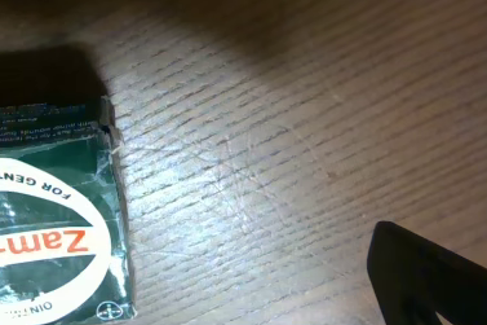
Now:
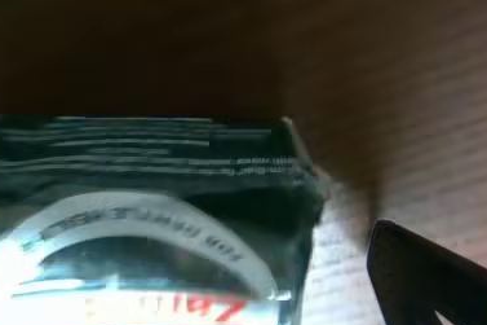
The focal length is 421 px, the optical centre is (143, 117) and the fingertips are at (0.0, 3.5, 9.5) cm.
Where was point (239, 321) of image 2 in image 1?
[86, 245]
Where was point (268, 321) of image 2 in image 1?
[105, 243]
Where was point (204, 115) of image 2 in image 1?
[41, 101]
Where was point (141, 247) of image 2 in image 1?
out of view
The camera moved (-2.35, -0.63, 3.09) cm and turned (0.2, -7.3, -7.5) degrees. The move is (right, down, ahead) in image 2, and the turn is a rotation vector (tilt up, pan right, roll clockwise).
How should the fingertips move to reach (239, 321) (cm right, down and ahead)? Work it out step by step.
Same point in image 1: (86, 245)
Lens distortion: small
Without the rotation = (86, 245) rotated by (-0.2, 7.3, 7.5) degrees = (124, 240)
Disparity in x = 124 - 239 = -115 px
Pixels from centre = 124 - 143 = -19 px
Depth = (focal length · move right - pixels from centre · move ahead) / disparity = (421 · (-2.35) - (-19) · 3.09) / (-115) = (-989.35 - (-58.71)) / (-115) = -930.64 / (-115) = 8.1 cm
Right of the camera = (x - centre x) · depth / focal length = (239 - 143) · 8.1 / 421 = 1.8 cm
Down from the camera = (y - centre y) · depth / focal length = (321 - 117) · 8.1 / 421 = 3.9 cm
From the fingertips = (right, down, depth) - fingertips = (1.8, 3.9, 8.1) - (0.0, 3.5, 9.5) = (1.8, 0.4, -1.4) cm
Between the fingers? yes
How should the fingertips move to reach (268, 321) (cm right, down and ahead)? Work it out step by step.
Same point in image 1: (105, 243)
Lens distortion: small
Without the rotation = (105, 243) rotated by (-0.2, 7.3, 7.5) degrees = (142, 241)
Disparity in x = 142 - 268 = -126 px
Pixels from centre = 142 - 143 = -1 px
Depth = (focal length · move right - pixels from centre · move ahead) / disparity = (421 · (-2.35) - (-1) · 3.09) / (-126) = (-989.35 - (-3.09)) / (-126) = -986.26 / (-126) = 7.8 cm
Right of the camera = (x - centre x) · depth / focal length = (268 - 143) · 7.8 / 421 = 2.3 cm
Down from the camera = (y - centre y) · depth / focal length = (321 - 117) · 7.8 / 421 = 3.8 cm
From the fingertips = (right, down, depth) - fingertips = (2.3, 3.8, 7.8) - (0.0, 3.5, 9.5) = (2.3, 0.3, -1.7) cm
Between the fingers? maybe
